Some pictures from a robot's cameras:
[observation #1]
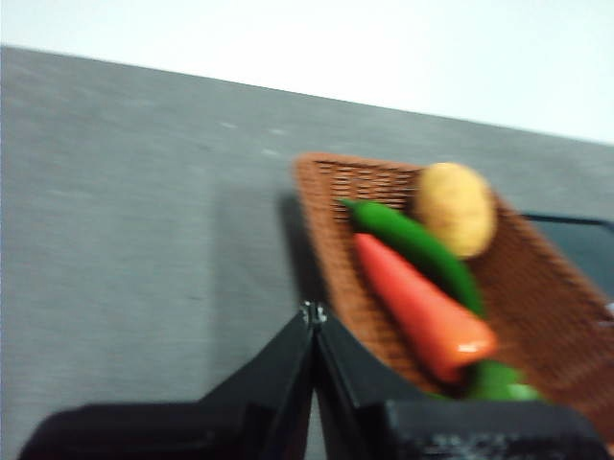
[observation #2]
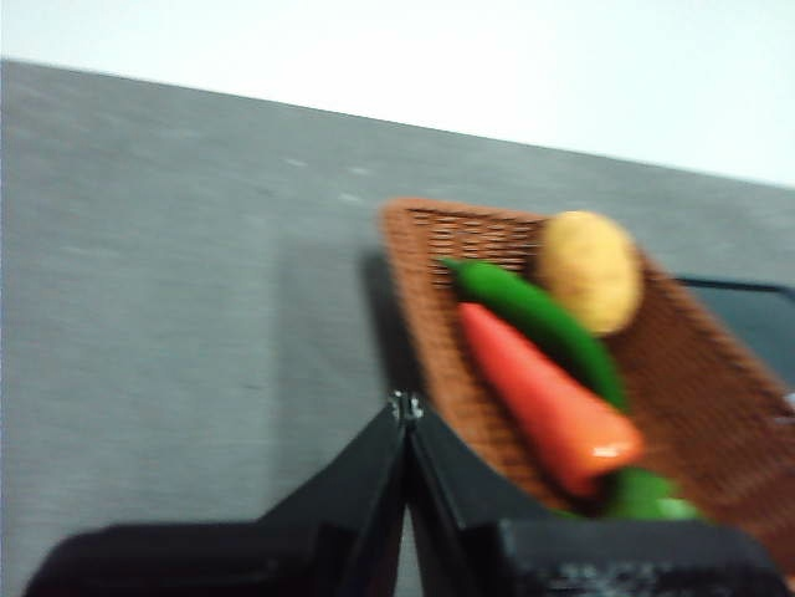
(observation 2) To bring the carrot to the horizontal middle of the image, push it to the left.
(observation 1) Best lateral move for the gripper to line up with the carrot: right.
